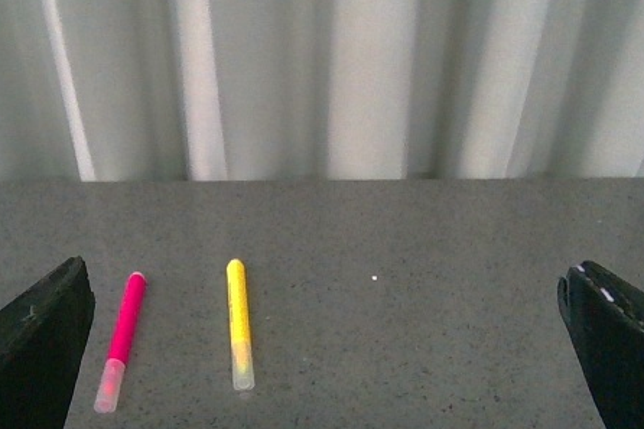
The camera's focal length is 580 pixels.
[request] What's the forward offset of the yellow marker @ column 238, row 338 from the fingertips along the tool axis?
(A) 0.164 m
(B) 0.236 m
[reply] (B) 0.236 m
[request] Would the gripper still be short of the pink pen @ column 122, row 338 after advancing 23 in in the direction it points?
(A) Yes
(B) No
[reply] (B) No
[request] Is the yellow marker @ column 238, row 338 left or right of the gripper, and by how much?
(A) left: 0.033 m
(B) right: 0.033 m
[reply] (A) left: 0.033 m
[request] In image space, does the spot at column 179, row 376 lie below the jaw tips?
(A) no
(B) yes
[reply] (B) yes
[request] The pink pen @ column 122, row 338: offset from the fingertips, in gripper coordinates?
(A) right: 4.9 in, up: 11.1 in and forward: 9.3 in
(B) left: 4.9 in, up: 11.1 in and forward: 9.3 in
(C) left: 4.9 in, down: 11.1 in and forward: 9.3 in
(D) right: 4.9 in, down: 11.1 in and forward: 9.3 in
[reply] (C) left: 4.9 in, down: 11.1 in and forward: 9.3 in
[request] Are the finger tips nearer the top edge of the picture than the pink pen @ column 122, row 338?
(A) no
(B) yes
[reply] (B) yes
